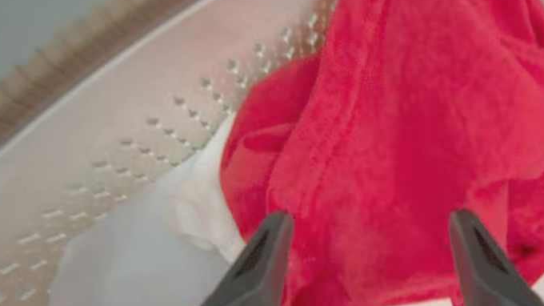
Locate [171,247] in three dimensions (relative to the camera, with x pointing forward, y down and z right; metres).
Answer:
(0.193, 0.044, -0.045)

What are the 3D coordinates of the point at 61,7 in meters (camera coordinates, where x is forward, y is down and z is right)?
(0.270, -0.089, -0.127)

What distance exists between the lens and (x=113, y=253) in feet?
0.60

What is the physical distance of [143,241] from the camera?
0.624 feet

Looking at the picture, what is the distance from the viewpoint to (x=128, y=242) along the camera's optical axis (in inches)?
7.37

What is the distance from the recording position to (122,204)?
171 mm

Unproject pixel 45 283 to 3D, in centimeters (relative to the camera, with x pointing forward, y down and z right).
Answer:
(16.8, 5.0, -8.6)

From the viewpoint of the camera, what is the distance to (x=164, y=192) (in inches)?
7.14

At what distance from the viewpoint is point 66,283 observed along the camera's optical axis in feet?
0.58

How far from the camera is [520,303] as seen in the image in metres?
0.06

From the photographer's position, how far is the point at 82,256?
0.574 ft

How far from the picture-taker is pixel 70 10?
26.9 cm
